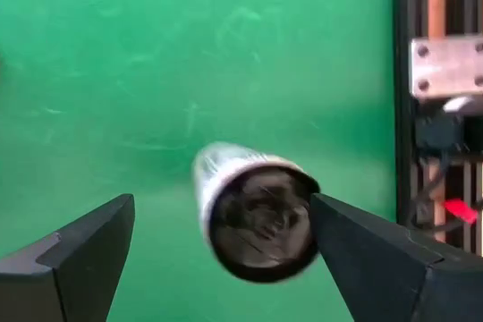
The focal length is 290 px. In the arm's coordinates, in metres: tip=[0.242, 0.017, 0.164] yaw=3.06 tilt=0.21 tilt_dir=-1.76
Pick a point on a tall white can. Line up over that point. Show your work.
Tall white can: pixel (257, 219)
Going straight down, the gripper lands at: (209, 155)
Offset right in the picture ≈ 0.014 m
Offset up in the picture ≈ -0.008 m
Picture right, in the arm's axes = (cos(yaw), sin(yaw)) = (cos(3.06), sin(3.06)) = (-0.997, 0.082)
Picture up, in the arm's axes = (-sin(yaw), cos(yaw)) = (-0.082, -0.997)
Move = offset right × picture right + offset up × picture up = 0.014 × (-0.997, 0.082) + (-0.008) × (-0.082, -0.997) = (-0.013, 0.009) m
Target = tip + move = (0.242, 0.017) + (-0.013, 0.009) = (0.229, 0.026) m
Distance to move = √((-0.013)² + 0.009²) = 0.016 m
Lined up to begin with (within 0.02 m)? 0.016 < 0.02, so yes
